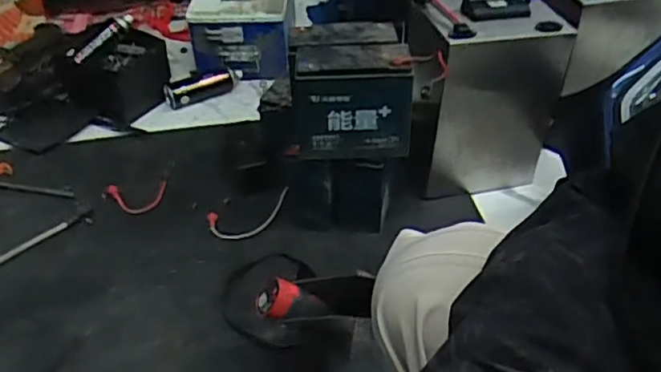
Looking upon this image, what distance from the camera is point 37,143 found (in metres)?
1.396

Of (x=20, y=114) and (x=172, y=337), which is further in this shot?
(x=20, y=114)

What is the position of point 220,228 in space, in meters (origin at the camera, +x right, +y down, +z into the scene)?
(-0.198, 0.077, 1.137)

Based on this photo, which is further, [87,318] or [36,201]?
[36,201]

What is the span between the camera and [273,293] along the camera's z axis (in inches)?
32.59

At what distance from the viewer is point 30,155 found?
1273 millimetres

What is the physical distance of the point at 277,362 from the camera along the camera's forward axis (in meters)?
0.895

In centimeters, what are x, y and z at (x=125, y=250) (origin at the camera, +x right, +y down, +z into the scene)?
(-35.8, 11.3, 110.7)

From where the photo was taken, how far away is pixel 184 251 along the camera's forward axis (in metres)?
1.121

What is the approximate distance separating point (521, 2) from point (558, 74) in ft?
0.501

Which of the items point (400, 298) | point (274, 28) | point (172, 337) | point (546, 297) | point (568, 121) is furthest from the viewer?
point (274, 28)

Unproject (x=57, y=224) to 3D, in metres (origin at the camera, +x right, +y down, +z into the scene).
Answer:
(-0.486, 0.068, 1.126)

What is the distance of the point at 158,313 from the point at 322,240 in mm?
308

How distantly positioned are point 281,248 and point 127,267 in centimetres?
26.5

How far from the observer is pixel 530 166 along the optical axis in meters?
1.251

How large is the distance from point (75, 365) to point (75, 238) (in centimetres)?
25.5

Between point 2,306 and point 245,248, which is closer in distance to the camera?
point 2,306

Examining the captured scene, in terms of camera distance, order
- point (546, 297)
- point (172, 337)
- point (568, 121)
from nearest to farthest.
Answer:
point (546, 297), point (172, 337), point (568, 121)

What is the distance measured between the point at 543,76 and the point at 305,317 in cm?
64.0

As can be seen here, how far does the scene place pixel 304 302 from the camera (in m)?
0.837

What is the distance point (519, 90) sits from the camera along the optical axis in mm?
1137

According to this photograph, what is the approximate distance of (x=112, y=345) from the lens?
3.134 ft

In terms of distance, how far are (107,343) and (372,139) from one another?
51.6 centimetres
